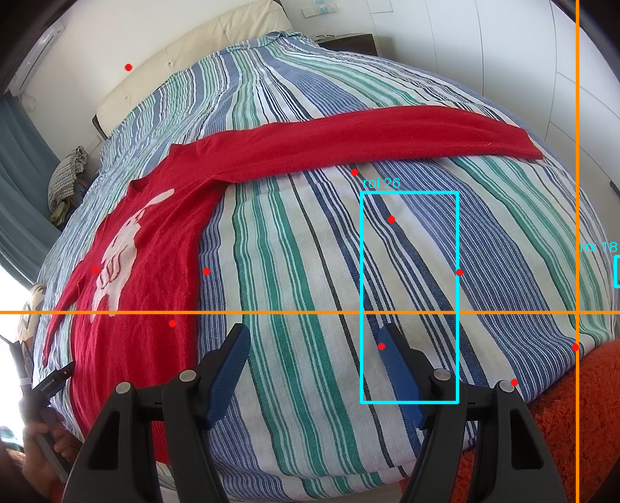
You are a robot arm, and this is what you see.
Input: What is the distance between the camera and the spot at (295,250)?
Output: Roughly 16.6 centimetres.
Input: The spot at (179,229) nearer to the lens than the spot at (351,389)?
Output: No.
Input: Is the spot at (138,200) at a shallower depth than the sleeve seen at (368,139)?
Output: No.
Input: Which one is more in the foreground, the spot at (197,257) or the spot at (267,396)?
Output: The spot at (267,396).
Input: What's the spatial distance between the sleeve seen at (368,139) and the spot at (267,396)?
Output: Roughly 22.6 centimetres.
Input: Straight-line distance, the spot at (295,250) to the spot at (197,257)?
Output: Roughly 9.1 centimetres.
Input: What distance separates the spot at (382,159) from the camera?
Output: Roughly 18.6 centimetres.
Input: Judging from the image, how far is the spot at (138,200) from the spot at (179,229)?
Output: Roughly 23.6 centimetres.
